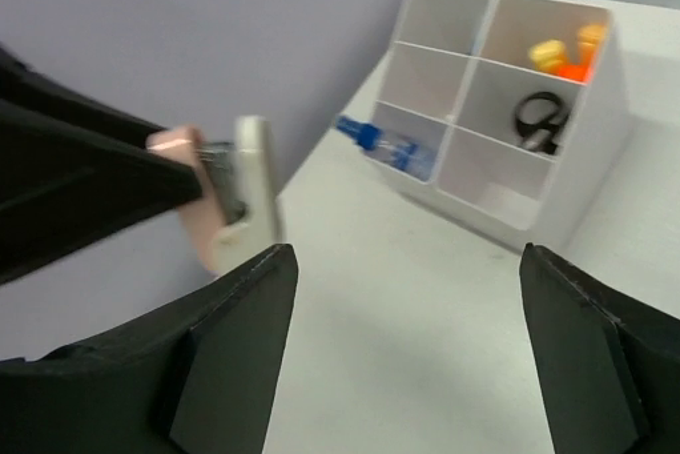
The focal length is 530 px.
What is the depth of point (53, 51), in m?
0.446
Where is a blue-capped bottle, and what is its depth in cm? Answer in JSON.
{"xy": [390, 148], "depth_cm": 47.7}
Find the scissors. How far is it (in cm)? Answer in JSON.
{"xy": [540, 115], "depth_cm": 39.7}
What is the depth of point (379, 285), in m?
0.486
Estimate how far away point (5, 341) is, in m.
0.503
